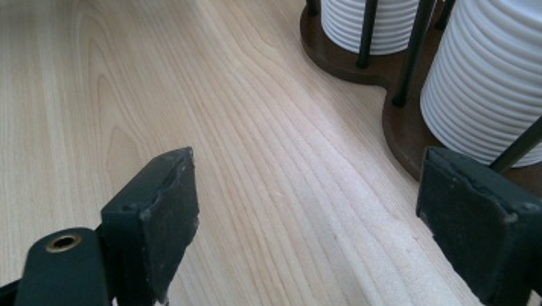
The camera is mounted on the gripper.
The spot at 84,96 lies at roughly 256 millimetres from the camera.
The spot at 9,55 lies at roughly 295 millimetres from the camera.
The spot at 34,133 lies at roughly 245 millimetres from the camera.
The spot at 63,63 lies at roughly 280 millimetres from the camera.
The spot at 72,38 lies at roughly 296 millimetres from the camera.
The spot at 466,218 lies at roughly 76 millimetres from the camera.
